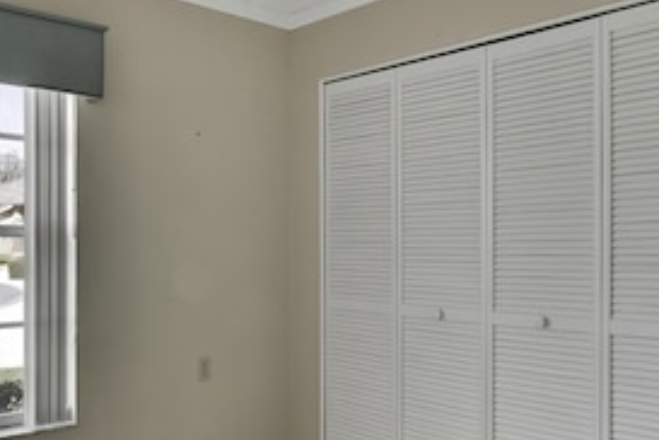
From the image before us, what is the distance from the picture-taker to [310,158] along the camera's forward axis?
13.5 feet

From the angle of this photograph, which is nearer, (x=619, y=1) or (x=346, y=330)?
(x=619, y=1)

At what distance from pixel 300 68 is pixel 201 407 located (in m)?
1.95

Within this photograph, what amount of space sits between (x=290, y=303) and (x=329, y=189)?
703 mm

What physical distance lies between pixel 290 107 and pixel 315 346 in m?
1.37

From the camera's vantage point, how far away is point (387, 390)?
3.74 m

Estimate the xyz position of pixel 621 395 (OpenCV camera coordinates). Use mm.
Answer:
(1084, 662, 2934)

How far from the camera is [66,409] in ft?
10.3

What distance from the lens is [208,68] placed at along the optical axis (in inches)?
149

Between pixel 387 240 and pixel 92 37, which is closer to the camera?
pixel 92 37

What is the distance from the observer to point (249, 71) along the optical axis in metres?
4.02

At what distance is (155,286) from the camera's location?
3.51 m

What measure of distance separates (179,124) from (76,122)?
594 millimetres

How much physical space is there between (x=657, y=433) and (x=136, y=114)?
8.35ft

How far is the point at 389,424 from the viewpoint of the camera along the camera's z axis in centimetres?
373

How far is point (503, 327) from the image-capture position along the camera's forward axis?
3296mm

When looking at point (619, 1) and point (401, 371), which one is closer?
point (619, 1)

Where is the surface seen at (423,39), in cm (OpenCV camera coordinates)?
(43, -86, 360)

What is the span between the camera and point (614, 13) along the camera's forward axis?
2988 mm

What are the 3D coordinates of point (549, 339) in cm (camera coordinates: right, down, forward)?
(88, 49, 314)

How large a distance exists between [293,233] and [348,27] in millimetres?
1170
